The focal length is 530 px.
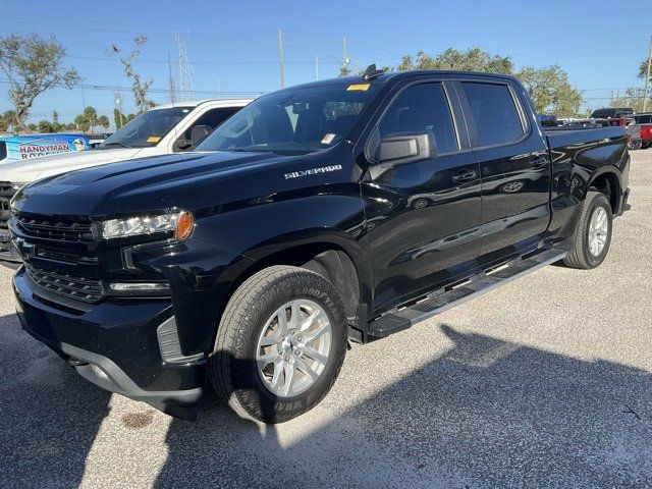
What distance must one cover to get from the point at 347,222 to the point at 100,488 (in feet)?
6.09

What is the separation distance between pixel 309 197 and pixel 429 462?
4.97 feet

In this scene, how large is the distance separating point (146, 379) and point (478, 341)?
247 cm

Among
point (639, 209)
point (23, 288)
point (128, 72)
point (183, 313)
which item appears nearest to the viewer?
point (183, 313)

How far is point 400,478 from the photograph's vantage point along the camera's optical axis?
2.50 metres

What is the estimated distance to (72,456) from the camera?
108 inches

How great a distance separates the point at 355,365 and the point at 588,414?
146cm

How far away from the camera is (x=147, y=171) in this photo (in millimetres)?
3018

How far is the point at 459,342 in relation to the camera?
397 centimetres

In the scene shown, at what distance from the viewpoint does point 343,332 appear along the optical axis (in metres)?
3.16

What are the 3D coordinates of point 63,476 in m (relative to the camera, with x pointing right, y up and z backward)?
(-1.29, -1.14, -2.59)

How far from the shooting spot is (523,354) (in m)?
3.76

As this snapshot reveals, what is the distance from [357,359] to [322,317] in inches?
34.0

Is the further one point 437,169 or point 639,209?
point 639,209

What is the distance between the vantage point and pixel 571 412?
2994 mm

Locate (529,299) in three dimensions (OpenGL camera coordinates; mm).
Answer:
(1892, -507, -4922)

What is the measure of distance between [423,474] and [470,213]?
2.05 m

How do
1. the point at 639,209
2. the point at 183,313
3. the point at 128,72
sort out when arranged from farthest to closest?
the point at 128,72, the point at 639,209, the point at 183,313

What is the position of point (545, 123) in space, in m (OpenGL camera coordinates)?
(2.72, 1.49, -6.55)

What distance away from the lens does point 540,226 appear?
4879 mm

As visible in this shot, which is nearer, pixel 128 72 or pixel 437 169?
pixel 437 169

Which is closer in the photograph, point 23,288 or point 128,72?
point 23,288

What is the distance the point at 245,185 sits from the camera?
2.77m
